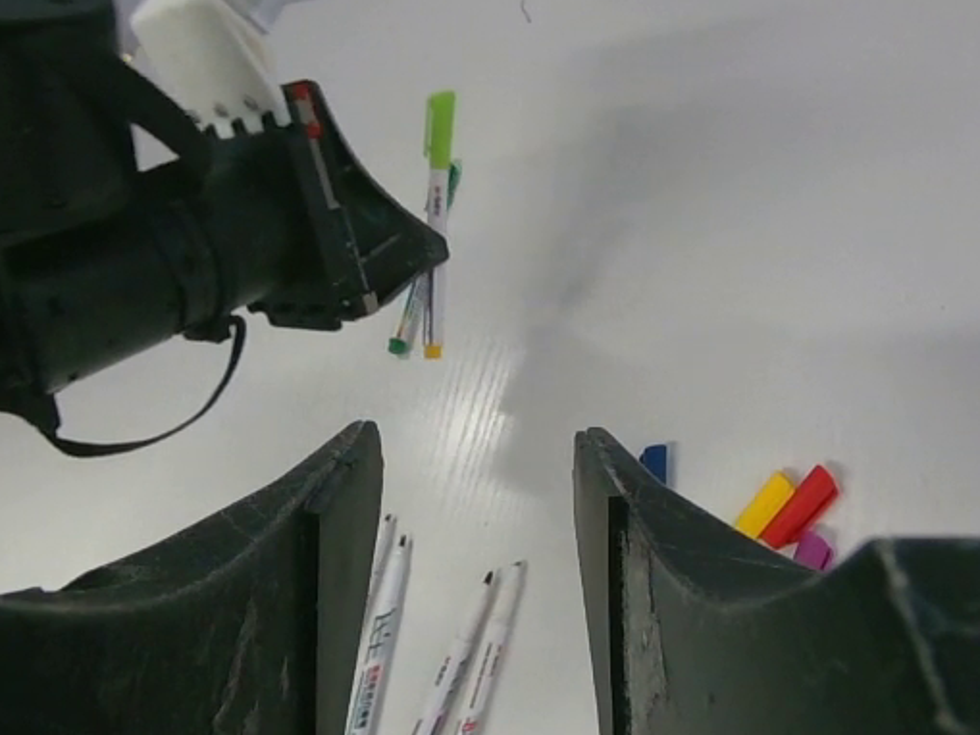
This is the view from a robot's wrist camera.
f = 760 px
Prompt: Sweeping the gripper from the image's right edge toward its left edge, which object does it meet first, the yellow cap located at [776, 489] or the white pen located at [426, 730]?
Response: the yellow cap

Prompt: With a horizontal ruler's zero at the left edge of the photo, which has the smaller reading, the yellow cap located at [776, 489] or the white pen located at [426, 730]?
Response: the white pen

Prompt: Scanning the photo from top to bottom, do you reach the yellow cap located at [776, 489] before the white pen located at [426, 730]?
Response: yes

